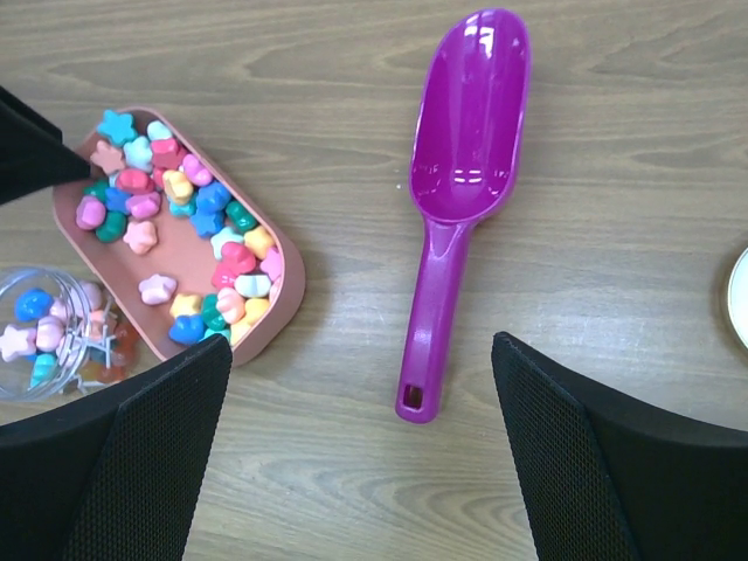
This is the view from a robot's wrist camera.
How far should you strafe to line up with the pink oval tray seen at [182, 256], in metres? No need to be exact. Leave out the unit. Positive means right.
-0.13

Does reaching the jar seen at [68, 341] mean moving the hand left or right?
left

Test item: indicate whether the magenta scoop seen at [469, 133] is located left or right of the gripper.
right

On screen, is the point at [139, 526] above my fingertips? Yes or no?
no

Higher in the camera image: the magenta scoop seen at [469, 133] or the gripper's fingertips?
the magenta scoop seen at [469, 133]

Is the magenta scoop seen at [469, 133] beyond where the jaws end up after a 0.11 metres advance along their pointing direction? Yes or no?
yes

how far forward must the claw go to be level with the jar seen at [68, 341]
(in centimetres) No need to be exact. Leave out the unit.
8

